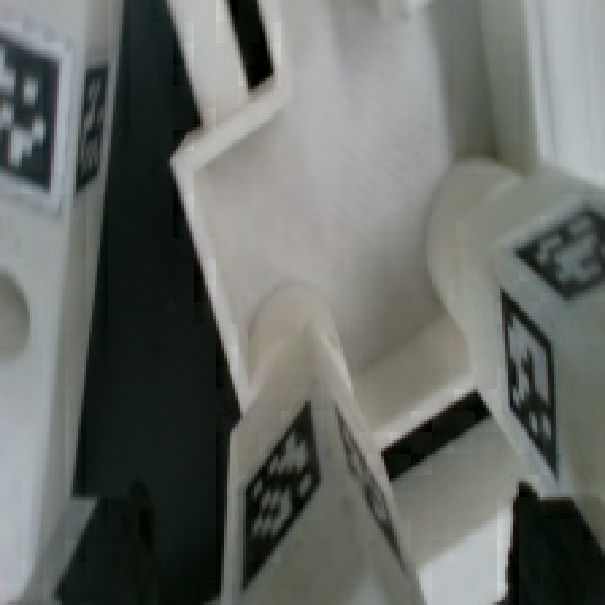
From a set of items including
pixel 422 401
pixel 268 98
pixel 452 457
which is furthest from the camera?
pixel 452 457

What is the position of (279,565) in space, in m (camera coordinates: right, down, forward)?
(-0.005, 0.029, 0.081)

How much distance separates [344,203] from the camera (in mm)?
149

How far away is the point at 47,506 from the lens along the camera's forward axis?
12.9cm

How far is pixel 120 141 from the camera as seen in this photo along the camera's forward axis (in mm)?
138

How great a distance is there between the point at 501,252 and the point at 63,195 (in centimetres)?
11.3

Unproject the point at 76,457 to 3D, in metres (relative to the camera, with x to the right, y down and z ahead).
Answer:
(-0.084, 0.033, 0.156)

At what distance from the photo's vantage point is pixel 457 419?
6.69 inches

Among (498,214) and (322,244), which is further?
(322,244)

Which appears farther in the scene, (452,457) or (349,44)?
(452,457)

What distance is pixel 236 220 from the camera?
5.73 inches

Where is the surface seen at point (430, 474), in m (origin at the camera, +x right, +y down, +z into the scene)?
(0.048, 0.039, 0.167)

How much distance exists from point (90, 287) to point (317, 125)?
0.265ft

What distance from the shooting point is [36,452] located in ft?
0.40

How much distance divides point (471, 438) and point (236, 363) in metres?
0.10

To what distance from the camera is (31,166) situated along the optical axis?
0.11 meters

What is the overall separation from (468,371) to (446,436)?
4.0 cm

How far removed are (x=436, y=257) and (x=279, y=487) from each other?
81 millimetres

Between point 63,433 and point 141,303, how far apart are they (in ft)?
0.11

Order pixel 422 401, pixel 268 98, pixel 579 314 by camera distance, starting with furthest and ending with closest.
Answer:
pixel 422 401 → pixel 268 98 → pixel 579 314

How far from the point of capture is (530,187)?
12.2cm

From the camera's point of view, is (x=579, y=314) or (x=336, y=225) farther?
(x=336, y=225)

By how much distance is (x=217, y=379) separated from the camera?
15.7 centimetres
